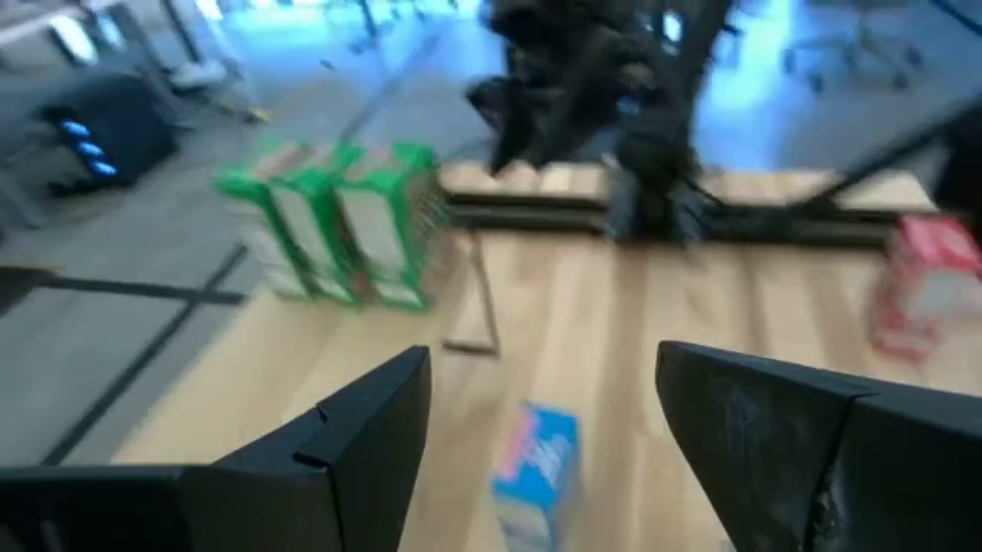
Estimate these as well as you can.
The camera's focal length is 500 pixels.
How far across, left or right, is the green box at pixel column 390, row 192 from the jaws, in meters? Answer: 0.082 meters left
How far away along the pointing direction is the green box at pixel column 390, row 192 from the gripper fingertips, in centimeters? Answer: 24.1 centimeters
